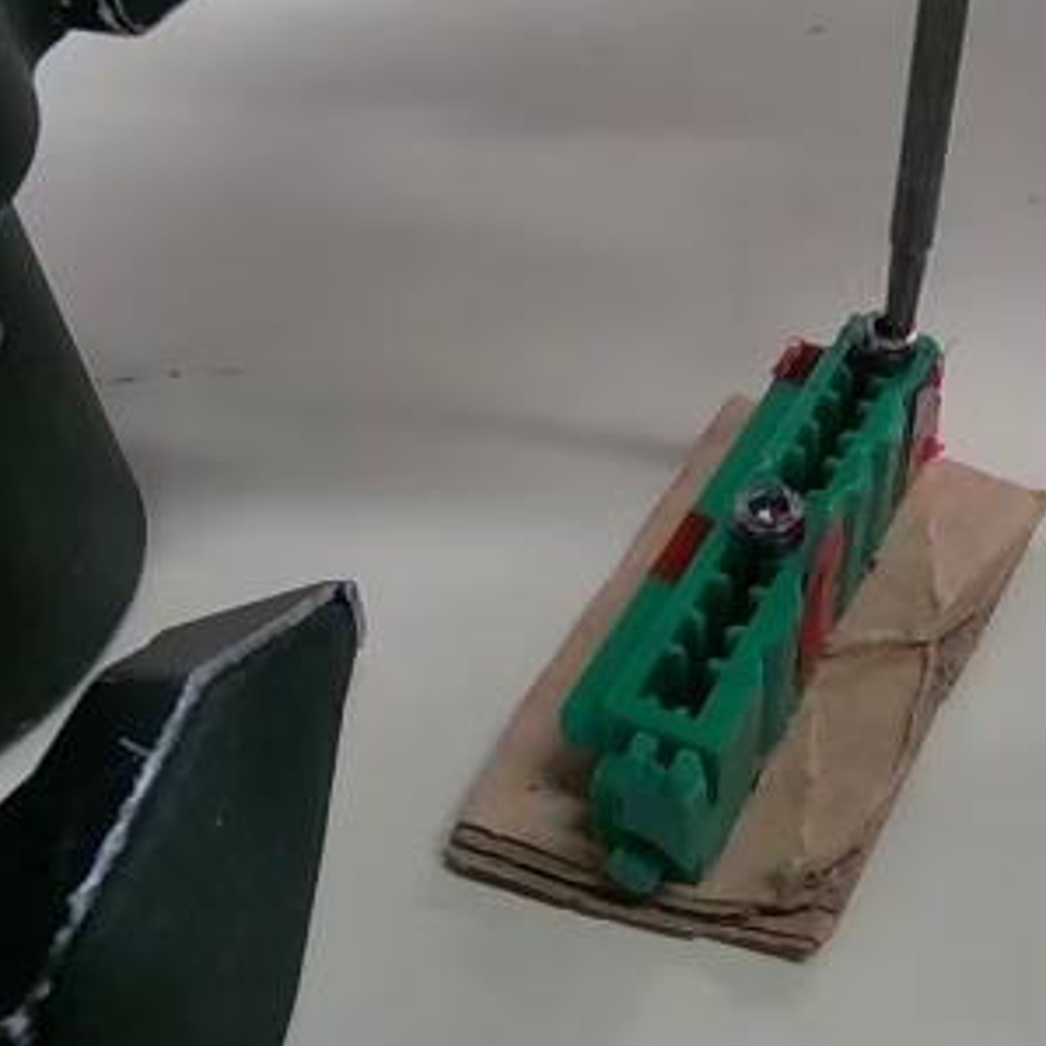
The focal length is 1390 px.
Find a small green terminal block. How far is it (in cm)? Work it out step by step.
Location: (687, 701)
Endpoints: (661, 552), (825, 640)
Size in the image = sqrt((825 - 661)**2 + (640 - 552)**2) = 186 px
Physical size ~ 1.4 cm
Distance from the camera = focal length * physical size / size in the image = 1390 * 1.4 / 186 = 10.5 cm
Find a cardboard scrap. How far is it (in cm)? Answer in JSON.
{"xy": [809, 827], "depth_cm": 9.7}
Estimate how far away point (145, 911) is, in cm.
6.6
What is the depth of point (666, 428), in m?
0.127
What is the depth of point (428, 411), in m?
0.128
